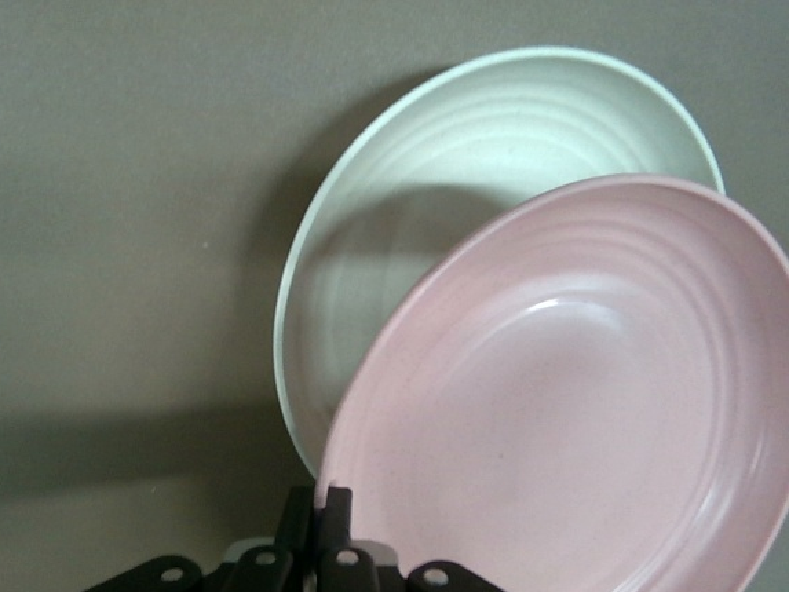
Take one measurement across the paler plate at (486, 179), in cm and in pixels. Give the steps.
Physical size ≈ 16.1 cm
Opposite edges: (272, 345), (654, 81)
Size in pixels = sqrt((654 - 272)^2 + (345 - 81)^2) = 464 px
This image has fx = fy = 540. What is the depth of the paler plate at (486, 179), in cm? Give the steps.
Depth = focal length * physical size / size in pixels = 540 * 16.1 / 464 = 18.7 cm
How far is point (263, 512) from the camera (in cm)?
22.7
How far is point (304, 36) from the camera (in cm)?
17.4
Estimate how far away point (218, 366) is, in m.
0.202
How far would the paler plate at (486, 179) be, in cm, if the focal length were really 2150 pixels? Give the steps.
Depth = focal length * physical size / size in pixels = 2150 * 16.1 / 464 = 74.6 cm
